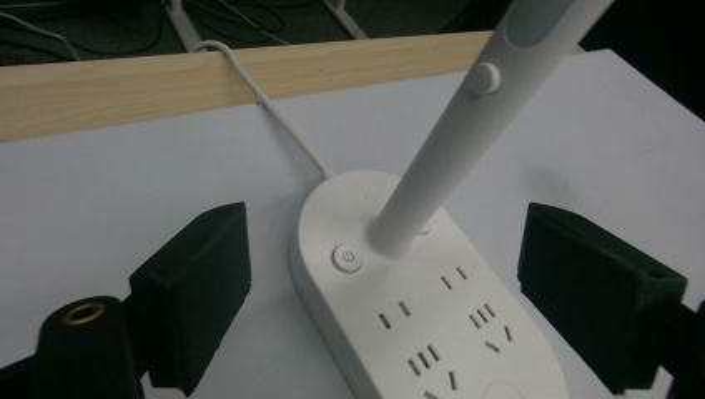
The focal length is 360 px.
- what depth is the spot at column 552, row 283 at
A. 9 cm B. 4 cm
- A
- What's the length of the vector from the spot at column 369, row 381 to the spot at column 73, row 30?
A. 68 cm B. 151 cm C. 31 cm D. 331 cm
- B
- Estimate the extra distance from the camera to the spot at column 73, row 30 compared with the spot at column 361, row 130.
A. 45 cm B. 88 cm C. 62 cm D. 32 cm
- B
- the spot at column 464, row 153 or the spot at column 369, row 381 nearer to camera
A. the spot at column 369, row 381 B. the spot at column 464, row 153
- B
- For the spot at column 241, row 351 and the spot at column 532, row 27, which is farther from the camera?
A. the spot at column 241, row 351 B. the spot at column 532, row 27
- A
